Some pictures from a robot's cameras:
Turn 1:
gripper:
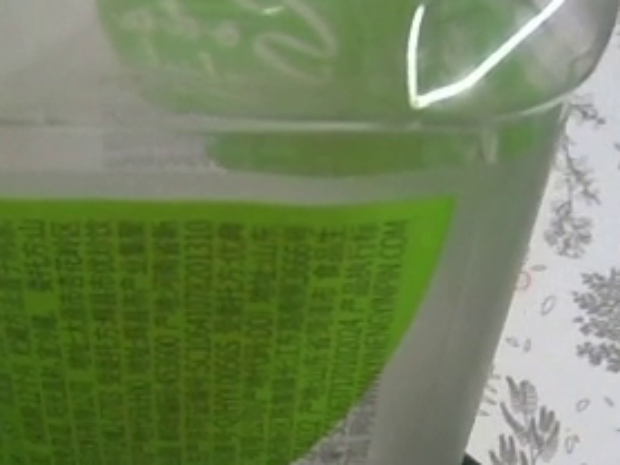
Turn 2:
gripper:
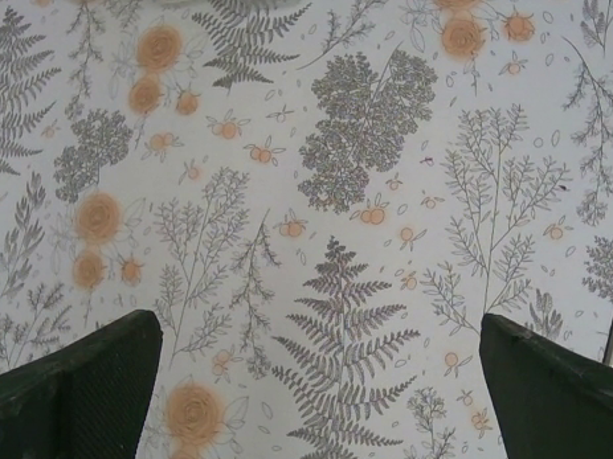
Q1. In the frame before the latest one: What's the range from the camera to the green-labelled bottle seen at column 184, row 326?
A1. approximately 0.062 metres

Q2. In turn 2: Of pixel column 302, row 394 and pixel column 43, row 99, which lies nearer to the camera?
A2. pixel column 302, row 394

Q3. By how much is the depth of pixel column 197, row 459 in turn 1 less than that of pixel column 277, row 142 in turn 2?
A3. 0.324 metres

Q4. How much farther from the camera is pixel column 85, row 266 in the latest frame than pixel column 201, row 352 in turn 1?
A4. 0.350 metres

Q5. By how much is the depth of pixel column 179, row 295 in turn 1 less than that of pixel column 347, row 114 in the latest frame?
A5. 0.324 metres

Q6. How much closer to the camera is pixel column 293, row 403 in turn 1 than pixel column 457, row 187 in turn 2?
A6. 0.290 metres

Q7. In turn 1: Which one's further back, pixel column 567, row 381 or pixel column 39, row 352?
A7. pixel column 567, row 381

